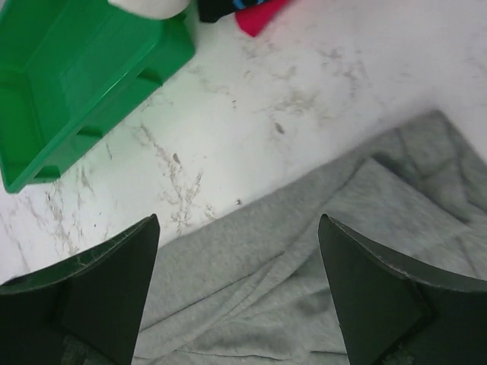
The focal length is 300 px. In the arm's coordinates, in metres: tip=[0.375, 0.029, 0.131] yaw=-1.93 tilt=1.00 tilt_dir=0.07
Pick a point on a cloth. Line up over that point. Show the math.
Cloth: at (239, 296)
Where the gripper would land: (315, 208)
Gap right in the picture ≈ -0.077 m
Gap up in the picture ≈ -0.089 m
Picture right, in the arm's axes = (cos(yaw), sin(yaw)) = (cos(-1.93), sin(-1.93)) = (-0.352, -0.936)
Picture up, in the arm's axes = (-sin(yaw), cos(yaw)) = (0.936, -0.352)
Move = gap right * picture right + gap up * picture up = -0.077 * (-0.352, -0.936) + (-0.089) * (0.936, -0.352) = (-0.056, 0.103) m
Goal = tip + move = (0.375, 0.029) + (-0.056, 0.103) = (0.319, 0.132) m
Length of the move = sqrt((-0.056)^2 + 0.103^2) = 0.117 m
Already lined up (within 0.02 m)? 0.117 >= 0.02, so no
